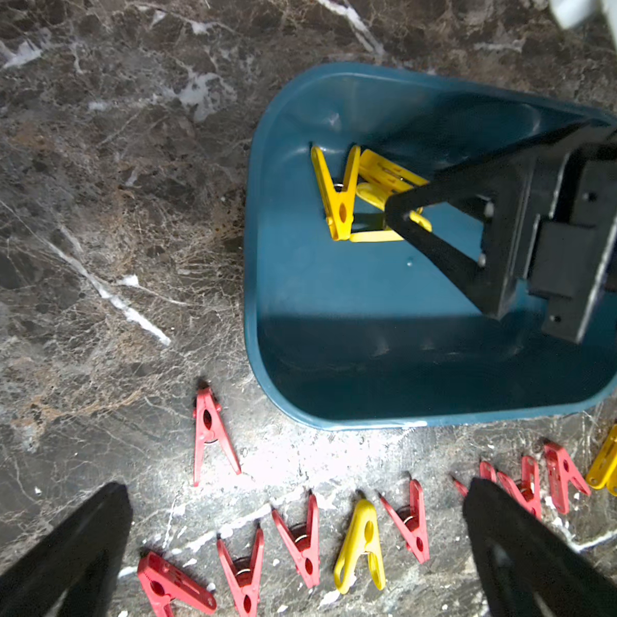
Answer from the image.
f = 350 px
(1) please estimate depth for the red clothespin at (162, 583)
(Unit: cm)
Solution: 21.0 centimeters
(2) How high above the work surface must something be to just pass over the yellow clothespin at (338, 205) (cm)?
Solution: 1.6 centimeters
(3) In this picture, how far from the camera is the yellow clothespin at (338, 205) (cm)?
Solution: 21.6 centimeters
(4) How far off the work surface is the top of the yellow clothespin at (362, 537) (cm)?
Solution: 1.7 centimeters
